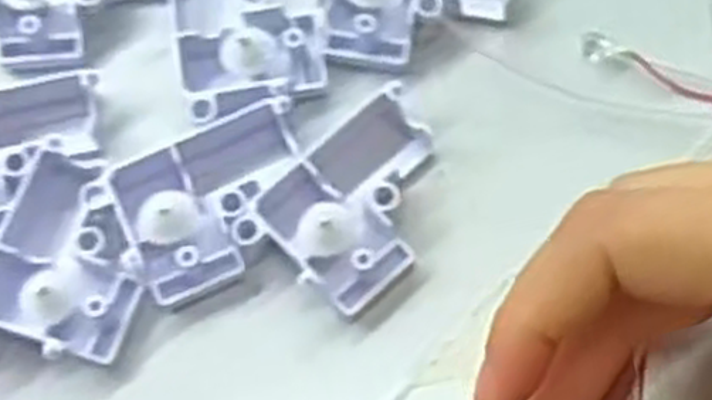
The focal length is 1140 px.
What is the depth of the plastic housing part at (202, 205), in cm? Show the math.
Opposite edges: (123, 231), (297, 150)
Actual size ≈ 4.6 cm
Size in pixels = √((297 − 123)² + (231 − 150)²) = 192 px
Distance = focal length × actual size / size in pixels = 1140 × 4.6 / 192 = 27.3 cm
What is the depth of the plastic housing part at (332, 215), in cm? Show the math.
Opposite edges: (286, 254), (429, 134)
Actual size ≈ 4.5 cm
Size in pixels = √((429 − 286)² + (254 − 134)²) = 187 px
Distance = focal length × actual size / size in pixels = 1140 × 4.5 / 187 = 27.4 cm
